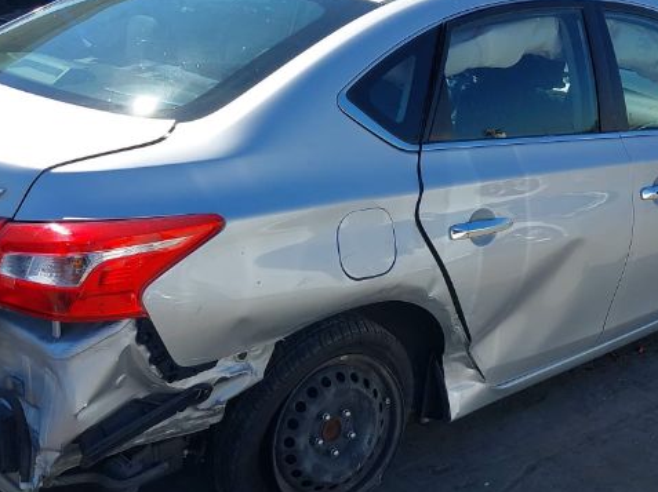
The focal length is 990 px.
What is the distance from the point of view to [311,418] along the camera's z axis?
3.18 meters

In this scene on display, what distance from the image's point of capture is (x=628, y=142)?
3.80 metres

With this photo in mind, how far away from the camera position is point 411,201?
304cm

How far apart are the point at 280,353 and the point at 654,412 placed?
6.66 ft

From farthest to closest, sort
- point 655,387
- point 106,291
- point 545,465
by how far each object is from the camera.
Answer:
point 655,387, point 545,465, point 106,291

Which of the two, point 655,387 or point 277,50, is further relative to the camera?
point 655,387

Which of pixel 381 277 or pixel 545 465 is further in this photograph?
pixel 545 465

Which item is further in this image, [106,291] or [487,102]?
[487,102]

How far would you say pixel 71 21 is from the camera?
12.0 feet

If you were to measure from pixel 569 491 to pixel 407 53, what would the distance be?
1.71 metres

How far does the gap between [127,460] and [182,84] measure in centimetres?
114

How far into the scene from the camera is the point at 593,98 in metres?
3.73

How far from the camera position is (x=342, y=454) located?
3339 millimetres

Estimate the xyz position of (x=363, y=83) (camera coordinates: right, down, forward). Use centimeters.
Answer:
(10, -50, 304)

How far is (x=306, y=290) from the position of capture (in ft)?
9.31

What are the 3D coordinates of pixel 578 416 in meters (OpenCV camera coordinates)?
(1.05, 0.72, 4.17)

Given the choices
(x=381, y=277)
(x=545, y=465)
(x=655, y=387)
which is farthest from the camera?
(x=655, y=387)

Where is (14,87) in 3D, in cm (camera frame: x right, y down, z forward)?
(-101, -51, 314)

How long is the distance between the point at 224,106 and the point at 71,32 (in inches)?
39.2

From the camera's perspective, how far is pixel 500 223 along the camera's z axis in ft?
10.8

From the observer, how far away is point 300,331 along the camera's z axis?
9.83 feet

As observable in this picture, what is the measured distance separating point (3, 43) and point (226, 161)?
1.41m

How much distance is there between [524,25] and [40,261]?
6.56ft
